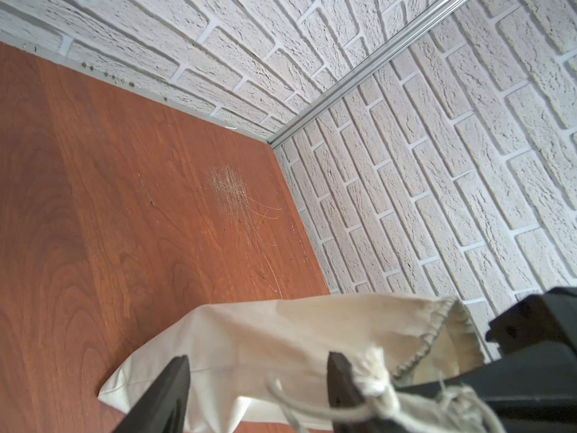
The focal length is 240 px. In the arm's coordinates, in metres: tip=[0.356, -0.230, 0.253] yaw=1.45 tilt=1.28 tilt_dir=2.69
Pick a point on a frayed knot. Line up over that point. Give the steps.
Frayed knot: at (374, 371)
Going straight down, the gripper lands at: (71, 403)
Offset right in the image ≈ 0.010 m
Offset up in the image ≈ -0.006 m, after correcting for the viewing angle (in raw pixels, the point is above the landing spot)
Image right, in the arm's axes = (cos(yaw), sin(yaw)) = (cos(1.45), sin(1.45)) = (0.121, 0.993)
Image up, in the arm's axes = (-sin(yaw), cos(yaw)) = (-0.993, 0.121)
Move = offset right × image right + offset up × image up = 0.010 × (0.121, 0.993) + (-0.006) × (-0.993, 0.121) = (0.007, 0.009) m
Target = tip + move = (0.356, -0.230) + (0.007, 0.009) = (0.363, -0.221) m
Distance to move = √(0.007² + 0.009²) = 0.011 m
Already lined up (within 0.02 m)? 0.011 < 0.02, so yes
